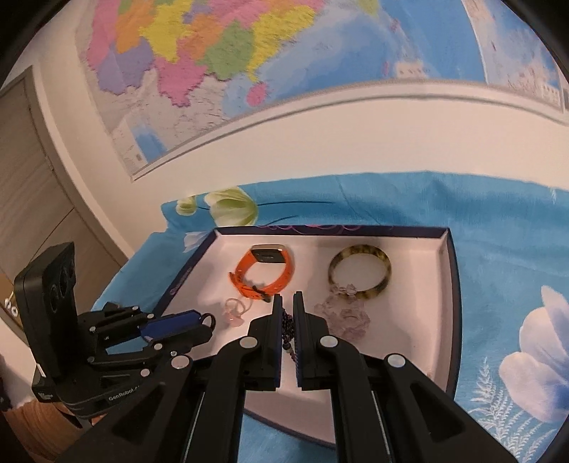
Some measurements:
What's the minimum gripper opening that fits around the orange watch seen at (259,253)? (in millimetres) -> 67 mm.
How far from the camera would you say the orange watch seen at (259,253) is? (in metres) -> 0.246 m.
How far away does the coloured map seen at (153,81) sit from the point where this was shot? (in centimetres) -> 25.0 cm.
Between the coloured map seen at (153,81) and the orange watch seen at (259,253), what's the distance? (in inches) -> 14.4 in.
